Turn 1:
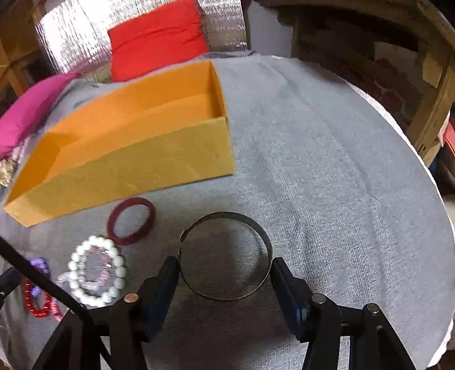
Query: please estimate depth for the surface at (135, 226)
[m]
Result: 0.162
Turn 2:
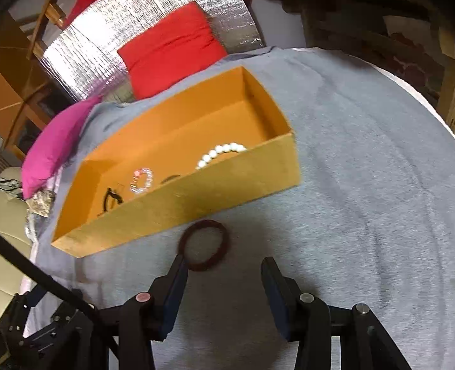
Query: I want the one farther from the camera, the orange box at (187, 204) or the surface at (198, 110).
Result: surface at (198, 110)
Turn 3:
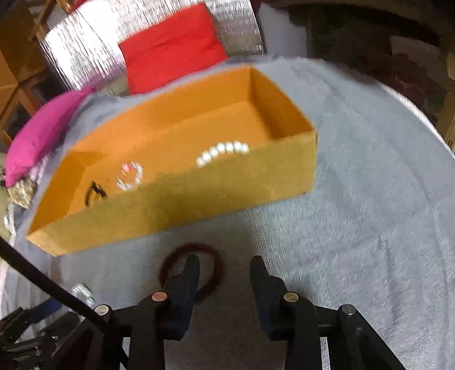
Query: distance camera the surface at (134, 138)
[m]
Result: 0.307
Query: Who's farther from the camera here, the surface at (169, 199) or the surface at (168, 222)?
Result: surface at (168, 222)
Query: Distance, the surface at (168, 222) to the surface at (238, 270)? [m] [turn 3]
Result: 0.074
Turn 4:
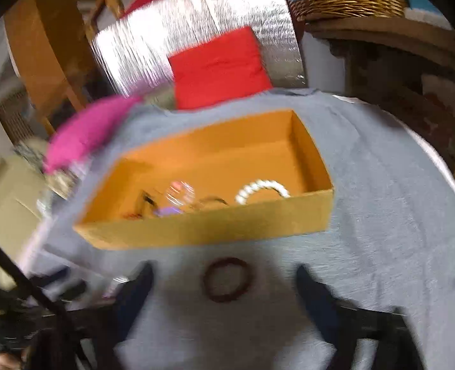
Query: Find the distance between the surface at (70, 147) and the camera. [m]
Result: 0.466
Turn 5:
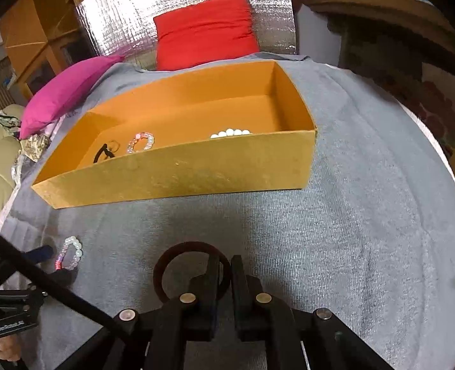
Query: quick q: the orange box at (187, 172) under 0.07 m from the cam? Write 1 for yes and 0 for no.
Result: 0
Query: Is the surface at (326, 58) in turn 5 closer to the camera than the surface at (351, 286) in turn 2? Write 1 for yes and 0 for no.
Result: 0
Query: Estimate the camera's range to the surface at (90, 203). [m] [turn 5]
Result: 0.204
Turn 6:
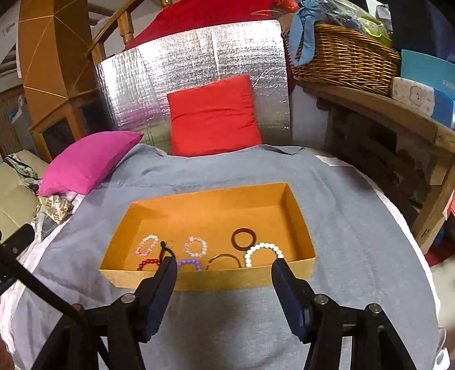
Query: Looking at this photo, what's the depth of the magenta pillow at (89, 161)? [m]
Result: 0.539
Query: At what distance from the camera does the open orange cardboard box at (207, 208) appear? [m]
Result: 0.439
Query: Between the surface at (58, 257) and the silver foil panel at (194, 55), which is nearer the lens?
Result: surface at (58, 257)
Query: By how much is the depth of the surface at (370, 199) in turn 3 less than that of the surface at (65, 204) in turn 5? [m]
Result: 0.072
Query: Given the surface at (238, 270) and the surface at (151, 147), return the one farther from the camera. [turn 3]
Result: surface at (151, 147)
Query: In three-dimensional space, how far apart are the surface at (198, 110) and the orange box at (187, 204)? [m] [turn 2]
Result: 0.197
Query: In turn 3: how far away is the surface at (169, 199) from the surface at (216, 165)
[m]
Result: 0.046
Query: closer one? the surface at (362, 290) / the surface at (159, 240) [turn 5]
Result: surface at (362, 290)
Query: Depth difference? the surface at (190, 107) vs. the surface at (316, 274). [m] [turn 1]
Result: 0.163
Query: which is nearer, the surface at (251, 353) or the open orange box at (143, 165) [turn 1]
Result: surface at (251, 353)
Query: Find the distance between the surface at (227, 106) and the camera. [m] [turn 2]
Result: 0.310
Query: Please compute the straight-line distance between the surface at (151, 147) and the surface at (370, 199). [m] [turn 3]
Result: 0.290
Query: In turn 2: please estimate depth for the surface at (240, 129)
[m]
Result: 0.257
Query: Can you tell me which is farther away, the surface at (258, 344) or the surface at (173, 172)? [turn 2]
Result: surface at (173, 172)
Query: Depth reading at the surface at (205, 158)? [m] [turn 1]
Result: 0.163
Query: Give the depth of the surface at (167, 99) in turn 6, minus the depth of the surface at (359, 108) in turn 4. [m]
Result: 0.559
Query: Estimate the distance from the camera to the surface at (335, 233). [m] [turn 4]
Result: 0.181
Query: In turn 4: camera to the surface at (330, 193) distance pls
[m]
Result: 0.148
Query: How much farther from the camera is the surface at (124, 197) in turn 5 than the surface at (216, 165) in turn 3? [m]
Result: 0.066
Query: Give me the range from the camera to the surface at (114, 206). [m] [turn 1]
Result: 0.181
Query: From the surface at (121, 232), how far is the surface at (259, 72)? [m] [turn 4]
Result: 0.734
